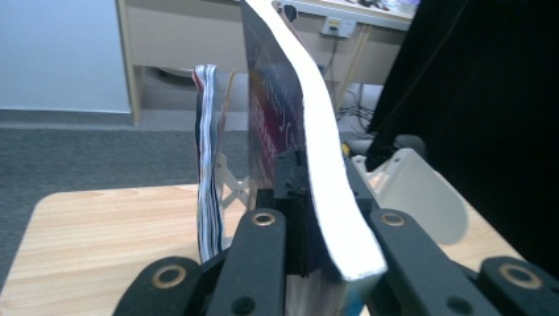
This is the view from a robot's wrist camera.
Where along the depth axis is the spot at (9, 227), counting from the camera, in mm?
about 1012 millimetres
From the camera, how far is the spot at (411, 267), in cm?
about 6 centimetres
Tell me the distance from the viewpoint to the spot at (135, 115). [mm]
about 1521 millimetres
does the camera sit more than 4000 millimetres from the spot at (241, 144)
no
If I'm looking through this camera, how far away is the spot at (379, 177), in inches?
about 18 inches
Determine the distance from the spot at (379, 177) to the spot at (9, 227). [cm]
about 127 centimetres
